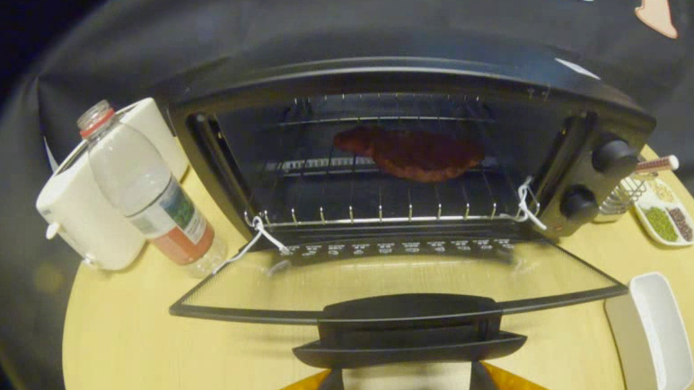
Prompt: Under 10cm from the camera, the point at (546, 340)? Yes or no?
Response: No

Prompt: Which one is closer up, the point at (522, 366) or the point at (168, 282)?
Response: point at (522, 366)

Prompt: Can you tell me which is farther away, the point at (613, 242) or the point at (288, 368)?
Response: point at (613, 242)

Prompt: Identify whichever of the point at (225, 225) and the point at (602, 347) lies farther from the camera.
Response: point at (225, 225)

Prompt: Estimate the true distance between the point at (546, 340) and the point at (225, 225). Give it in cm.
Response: 35.4

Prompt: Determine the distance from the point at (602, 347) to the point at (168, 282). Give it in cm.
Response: 46.5

